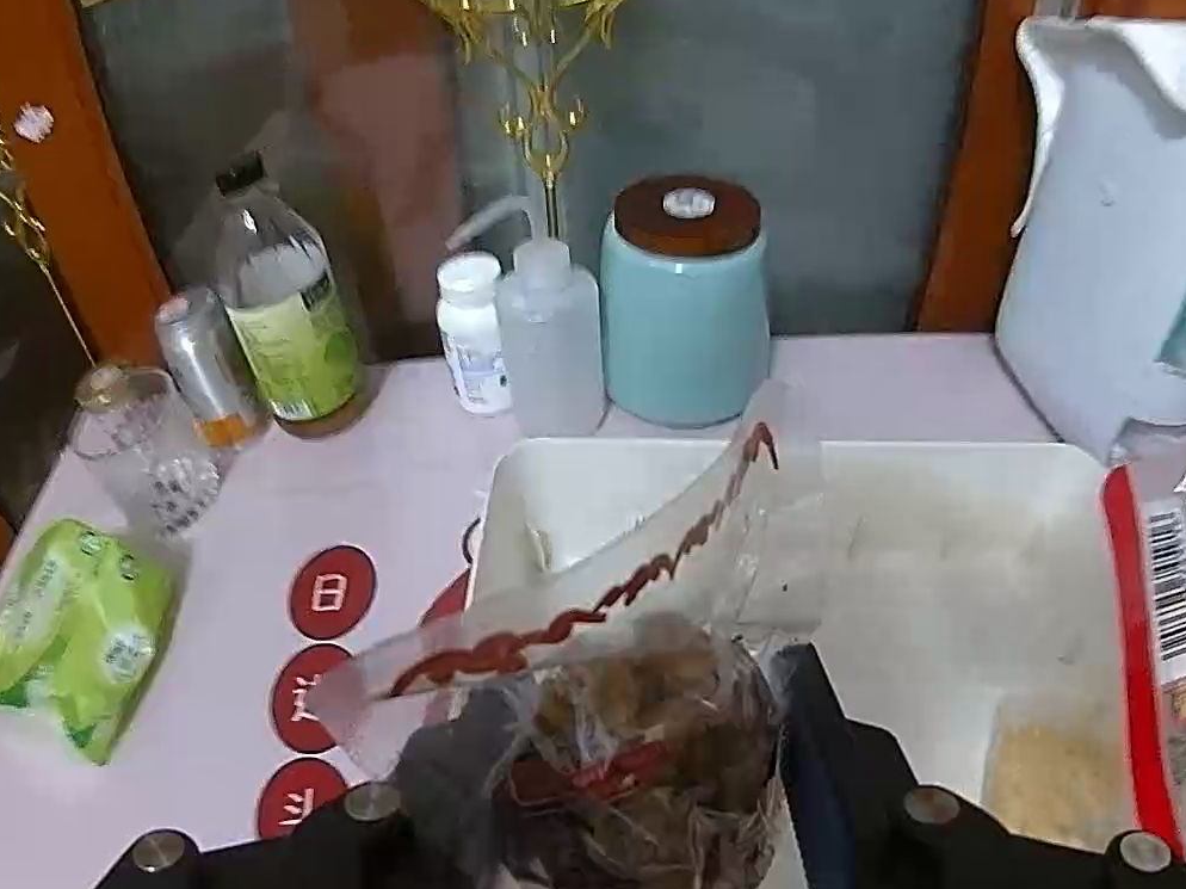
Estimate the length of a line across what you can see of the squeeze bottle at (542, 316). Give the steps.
Real size ≈ 6.1 cm
Edges: (500, 333), (598, 295)
Size in pixels = √((598 − 500)² + (333 − 295)²) = 105 px
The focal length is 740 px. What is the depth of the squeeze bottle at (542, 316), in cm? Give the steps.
Distance from the camera = focal length × real size / size in pixels = 740 × 6.1 / 105 = 43.0 cm
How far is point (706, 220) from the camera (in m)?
0.402
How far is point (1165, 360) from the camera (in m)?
0.349
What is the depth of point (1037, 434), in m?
0.474
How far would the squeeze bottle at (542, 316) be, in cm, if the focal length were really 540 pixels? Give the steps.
Distance from the camera = focal length × real size / size in pixels = 540 × 6.1 / 105 = 31.4 cm
